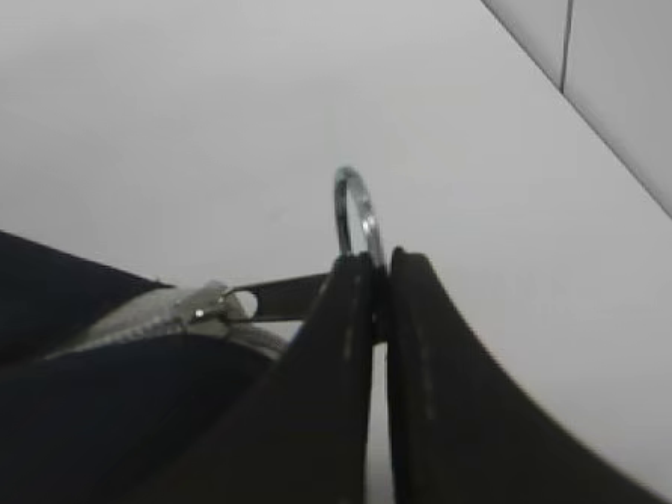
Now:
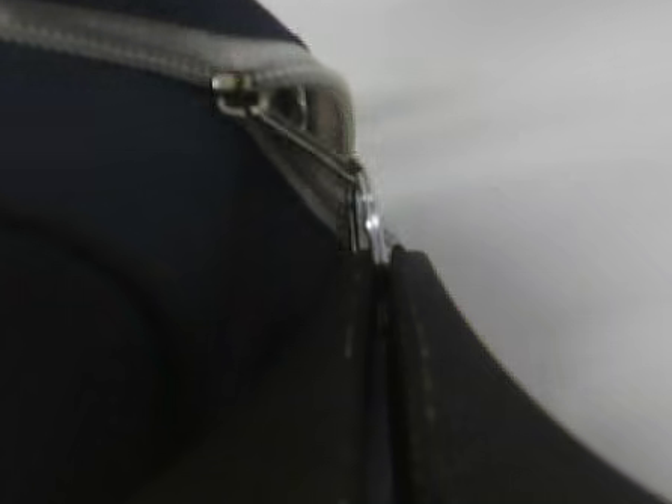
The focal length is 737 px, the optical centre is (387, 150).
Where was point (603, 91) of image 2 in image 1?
[549, 297]
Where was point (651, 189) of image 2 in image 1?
[600, 394]
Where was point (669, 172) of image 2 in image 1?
[614, 376]
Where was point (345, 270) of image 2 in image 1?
on the gripper
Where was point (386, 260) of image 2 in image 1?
on the gripper
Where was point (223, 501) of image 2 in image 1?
on the gripper
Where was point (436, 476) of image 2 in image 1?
on the gripper
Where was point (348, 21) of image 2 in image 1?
[315, 235]
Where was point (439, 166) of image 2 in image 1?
hidden
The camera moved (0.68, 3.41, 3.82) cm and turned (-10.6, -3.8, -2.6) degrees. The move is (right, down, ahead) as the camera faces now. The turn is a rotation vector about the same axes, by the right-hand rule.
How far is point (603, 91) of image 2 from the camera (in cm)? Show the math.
In image 1: (549, 297)
Lens distortion: small
Corrected for the turn = (549, 297) rotated by (10.6, 3.8, 2.6) degrees = (594, 168)
Parallax in y = 168 - 91 = 77 px
Pixels from centre = 168 - 150 = 18 px
Depth = (focal length * move down - pixels from centre * move ahead) / parallax = (737 * 3.41 - 18 * 3.82) / 77 = (2513.17 - 68.76) / 77 = 2444.41 / 77 = 31.7 cm
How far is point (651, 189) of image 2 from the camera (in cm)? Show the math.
In image 1: (600, 394)
Lens distortion: small
Corrected for the turn = (600, 394) rotated by (10.6, 3.8, 2.6) degrees = (635, 263)
Parallax in y = 263 - 189 = 74 px
Pixels from centre = 263 - 150 = 113 px
Depth = (focal length * move down - pixels from centre * move ahead) / parallax = (737 * 3.41 - 113 * 3.82) / 74 = (2513.17 - 431.66) / 74 = 2081.51 / 74 = 28.1 cm
